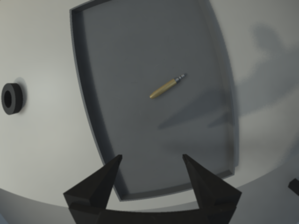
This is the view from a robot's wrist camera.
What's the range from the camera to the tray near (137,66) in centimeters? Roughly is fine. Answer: The tray near (137,66) sits about 16 cm away.
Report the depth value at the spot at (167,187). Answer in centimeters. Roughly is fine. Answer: Depth: 19 cm.
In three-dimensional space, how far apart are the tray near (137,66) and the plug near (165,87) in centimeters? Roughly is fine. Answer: Just about 4 cm.
